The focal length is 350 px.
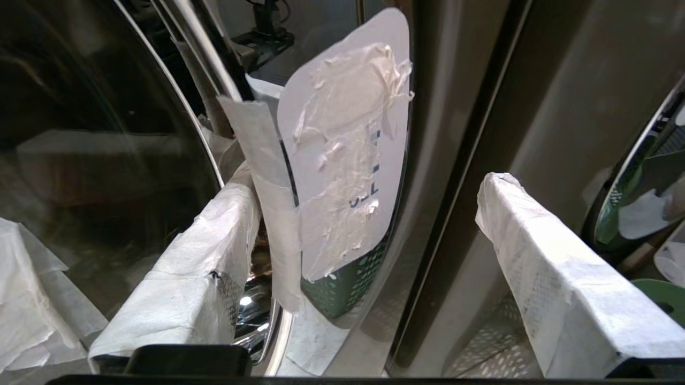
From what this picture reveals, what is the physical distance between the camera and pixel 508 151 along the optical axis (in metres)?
0.23

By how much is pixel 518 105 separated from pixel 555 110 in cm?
2.6

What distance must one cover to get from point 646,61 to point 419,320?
0.30 m

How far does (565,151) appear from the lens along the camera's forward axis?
240 millimetres

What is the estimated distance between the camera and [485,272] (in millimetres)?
337

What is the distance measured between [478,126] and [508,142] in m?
0.03

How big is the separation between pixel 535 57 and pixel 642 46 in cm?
6.8

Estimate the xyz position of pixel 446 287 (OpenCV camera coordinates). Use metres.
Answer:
(0.106, 0.091, 0.347)

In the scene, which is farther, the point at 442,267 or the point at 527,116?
the point at 442,267

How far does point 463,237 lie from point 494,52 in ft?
0.52

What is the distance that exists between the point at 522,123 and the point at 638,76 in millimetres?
74

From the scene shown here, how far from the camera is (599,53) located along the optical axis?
0.19 metres

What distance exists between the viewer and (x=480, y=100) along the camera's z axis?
199 millimetres

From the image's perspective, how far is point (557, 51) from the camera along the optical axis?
18.2cm

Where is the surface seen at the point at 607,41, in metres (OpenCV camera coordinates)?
(0.143, -0.082, 0.184)

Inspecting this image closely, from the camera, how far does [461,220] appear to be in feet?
0.90

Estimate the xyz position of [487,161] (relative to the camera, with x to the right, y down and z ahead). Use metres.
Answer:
(0.099, -0.023, 0.233)

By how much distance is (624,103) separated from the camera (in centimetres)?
22.1

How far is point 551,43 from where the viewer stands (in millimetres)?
179

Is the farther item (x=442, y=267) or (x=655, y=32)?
(x=442, y=267)
